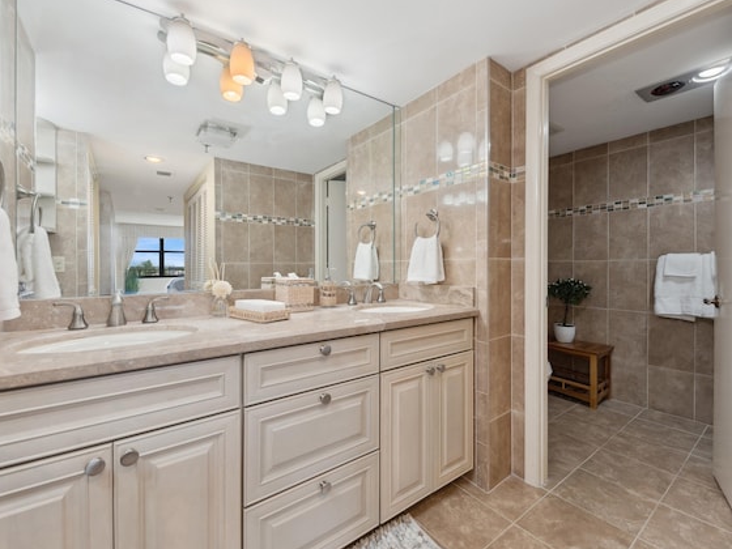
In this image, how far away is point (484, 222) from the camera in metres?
1.61

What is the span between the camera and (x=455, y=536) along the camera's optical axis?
1338 mm

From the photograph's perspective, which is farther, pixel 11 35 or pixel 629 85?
pixel 629 85

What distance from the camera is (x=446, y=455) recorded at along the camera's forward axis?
1.52m

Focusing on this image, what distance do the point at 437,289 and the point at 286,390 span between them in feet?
3.56

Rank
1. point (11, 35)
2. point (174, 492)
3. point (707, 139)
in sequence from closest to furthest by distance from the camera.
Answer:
point (174, 492), point (11, 35), point (707, 139)

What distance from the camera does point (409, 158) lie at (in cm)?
201

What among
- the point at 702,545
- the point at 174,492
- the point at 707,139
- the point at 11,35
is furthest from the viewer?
the point at 707,139

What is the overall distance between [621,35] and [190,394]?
6.77ft

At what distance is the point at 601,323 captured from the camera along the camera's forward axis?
2818mm

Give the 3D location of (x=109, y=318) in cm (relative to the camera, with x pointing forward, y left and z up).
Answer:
(118, 93, -16)

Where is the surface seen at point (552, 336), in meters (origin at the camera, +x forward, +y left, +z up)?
(3.06, -1.68, -0.56)

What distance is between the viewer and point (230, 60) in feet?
4.60

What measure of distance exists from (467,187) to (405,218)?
0.44 meters

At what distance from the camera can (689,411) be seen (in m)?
2.39

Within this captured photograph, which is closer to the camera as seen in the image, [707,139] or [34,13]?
[34,13]

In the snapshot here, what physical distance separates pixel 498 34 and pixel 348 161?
93 cm

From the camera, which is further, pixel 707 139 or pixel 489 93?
pixel 707 139

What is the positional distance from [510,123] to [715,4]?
736 millimetres

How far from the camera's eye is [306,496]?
1.09 metres

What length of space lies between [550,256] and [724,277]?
5.53 ft

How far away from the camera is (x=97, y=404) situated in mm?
745

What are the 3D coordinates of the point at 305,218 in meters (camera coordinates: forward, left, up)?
(1.77, 0.33, 0.30)
